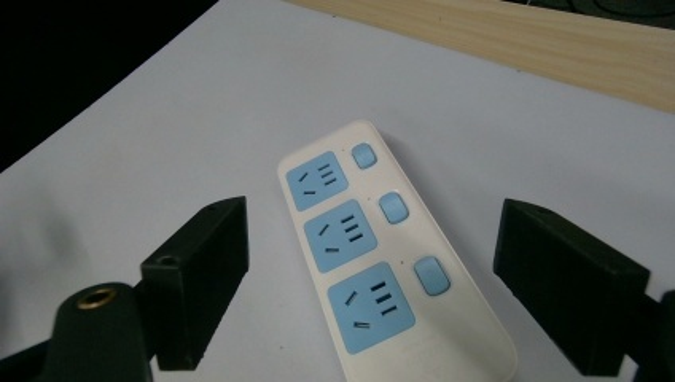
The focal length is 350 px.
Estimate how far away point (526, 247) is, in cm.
8.8
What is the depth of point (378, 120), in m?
0.266
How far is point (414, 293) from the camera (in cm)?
16.1
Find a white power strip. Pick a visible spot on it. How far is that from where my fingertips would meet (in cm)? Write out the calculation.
Where the fingertips would meet: pixel (364, 211), depth: about 11.2 cm
White power strip: pixel (416, 328), depth: about 15.3 cm
Forward = object depth - fingertip depth = 15.3 - 11.2 = 4.1 cm
Right of the fingertips: about 2.6 cm
Down from the fingertips: about 5.5 cm
Straight-line distance = sqrt(forward^2 + right^2 + down^2) = sqrt(4.1^2 + 2.6^2 + 5.5^2) = 7.3 cm
